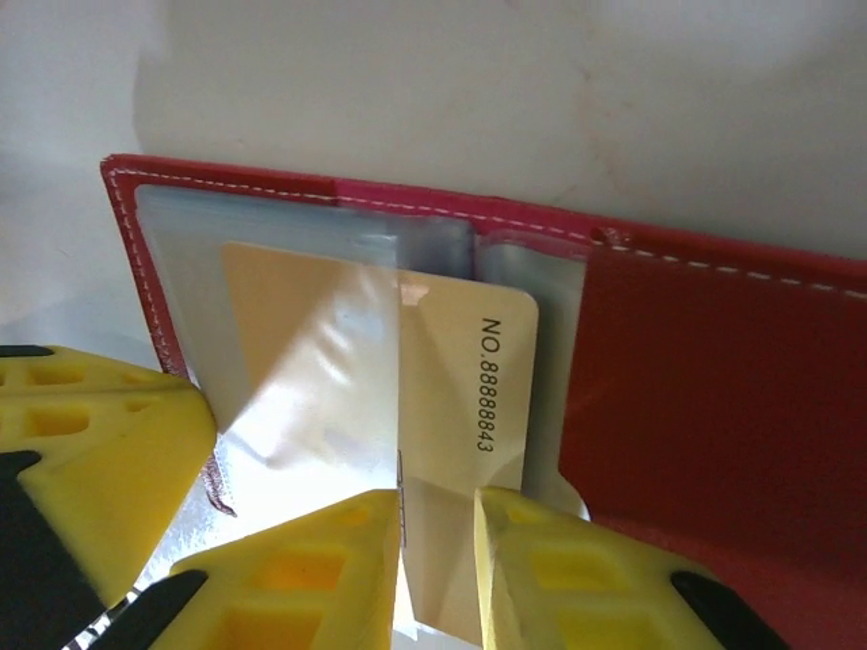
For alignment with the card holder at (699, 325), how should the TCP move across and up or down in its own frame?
3.2 cm to the right, 4.3 cm up
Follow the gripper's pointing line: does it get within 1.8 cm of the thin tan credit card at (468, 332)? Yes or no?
no
